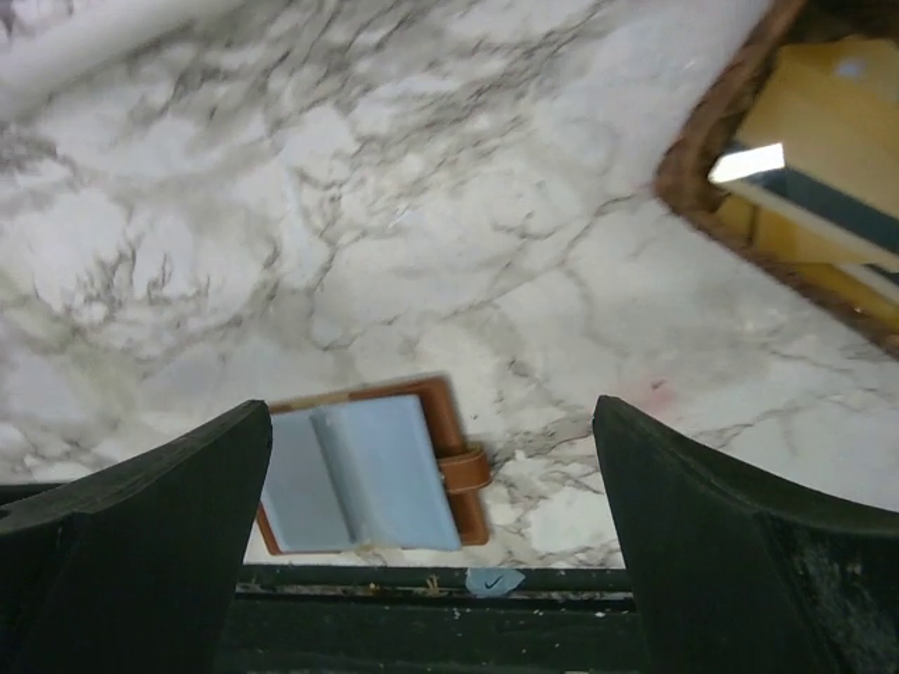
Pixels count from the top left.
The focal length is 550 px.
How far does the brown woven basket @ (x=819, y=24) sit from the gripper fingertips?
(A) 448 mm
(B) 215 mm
(B) 215 mm
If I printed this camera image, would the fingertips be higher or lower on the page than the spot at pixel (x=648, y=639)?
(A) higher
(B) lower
(A) higher
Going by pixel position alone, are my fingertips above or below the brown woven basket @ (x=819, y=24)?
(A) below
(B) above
(A) below
